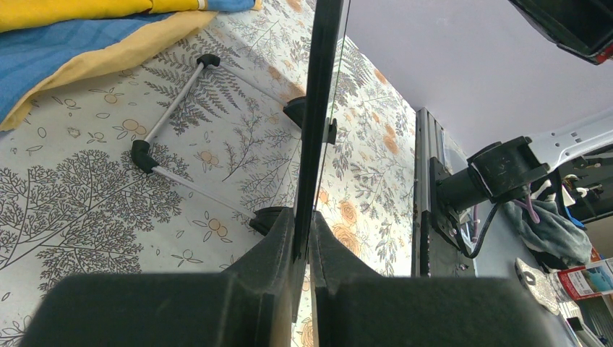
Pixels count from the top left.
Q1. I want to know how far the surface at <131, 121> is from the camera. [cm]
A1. Somewhere near 23.1 cm.

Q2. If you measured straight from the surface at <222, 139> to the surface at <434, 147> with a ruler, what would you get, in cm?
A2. Looks like 52.2 cm.

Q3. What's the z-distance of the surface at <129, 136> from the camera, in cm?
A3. 22.4 cm or so.

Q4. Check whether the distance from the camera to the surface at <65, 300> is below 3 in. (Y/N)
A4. Y

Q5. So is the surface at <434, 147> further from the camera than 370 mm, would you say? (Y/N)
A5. Y

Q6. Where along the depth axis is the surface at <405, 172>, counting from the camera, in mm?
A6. I'd estimate 514 mm.

